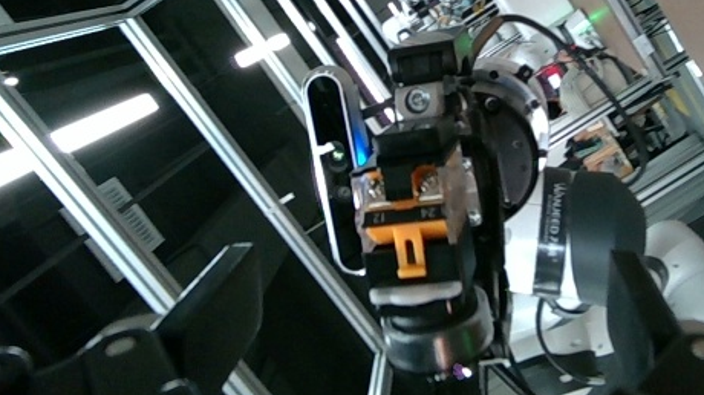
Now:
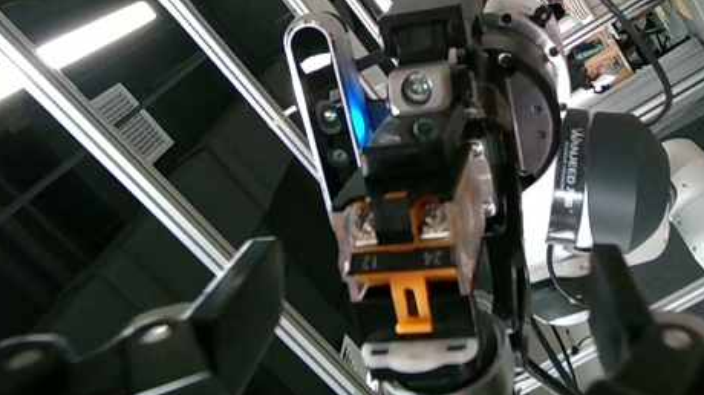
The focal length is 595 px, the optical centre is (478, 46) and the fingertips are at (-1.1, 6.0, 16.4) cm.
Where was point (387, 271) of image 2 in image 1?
[392, 224]
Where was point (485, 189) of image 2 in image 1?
[472, 201]
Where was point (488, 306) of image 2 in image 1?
[471, 273]
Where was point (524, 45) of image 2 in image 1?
[509, 96]
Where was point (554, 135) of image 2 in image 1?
[533, 170]
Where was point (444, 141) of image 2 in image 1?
[438, 130]
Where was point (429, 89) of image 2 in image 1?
[427, 101]
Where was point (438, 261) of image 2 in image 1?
[432, 214]
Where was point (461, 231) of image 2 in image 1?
[450, 194]
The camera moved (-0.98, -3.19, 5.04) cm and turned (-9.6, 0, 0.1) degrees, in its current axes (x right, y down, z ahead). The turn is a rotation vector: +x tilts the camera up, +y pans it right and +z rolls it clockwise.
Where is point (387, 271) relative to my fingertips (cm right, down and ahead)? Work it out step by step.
Same point in image 1: (392, 224)
Lens distortion: small
Corrected for the turn = (392, 224) rotated by (9.6, 0, -0.1) degrees = (395, 120)
Shift in y = 120 - 271 = -151 px
Pixels from centre = 120 - 46 = 74 px
Depth = (focal length * move down - pixels from centre * move ahead) / shift = (595 * (-3.19) - 74 * 5.04) / (-151) = (-1898.05 - 372.96) / (-151) = -2271.01 / (-151) = 15.0 cm
Right of the camera = (x - centre x) * depth / focal length = (387 - 478) * 15.0 / 595 = -2.3 cm
Down from the camera = (y - centre y) * depth / focal length = (271 - 46) * 15.0 / 595 = 5.7 cm
Offset = (right, down, depth) - fingertips = (-2.3, 5.7, 15.0) - (-1.1, 6.0, 16.4) = (-1.2, -0.3, -1.4) cm
Between the fingers? yes
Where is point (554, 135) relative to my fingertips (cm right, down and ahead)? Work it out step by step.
Same point in image 1: (533, 170)
Lens distortion: small
Corrected for the turn = (533, 170) rotated by (9.6, 0, -0.1) degrees = (532, 68)
Shift in y = 68 - 135 = -67 px
Pixels from centre = 68 - 46 = 22 px
Depth = (focal length * move down - pixels from centre * move ahead) / shift = (595 * (-3.19) - 22 * 5.04) / (-67) = (-1898.05 - 110.88) / (-67) = -2008.93 / (-67) = 30.0 cm
Right of the camera = (x - centre x) * depth / focal length = (554 - 478) * 30.0 / 595 = 3.8 cm
Down from the camera = (y - centre y) * depth / focal length = (135 - 46) * 30.0 / 595 = 4.5 cm
Offset = (right, down, depth) - fingertips = (3.8, 4.5, 30.0) - (-1.1, 6.0, 16.4) = (4.9, -1.5, 13.6) cm
Between the fingers? no
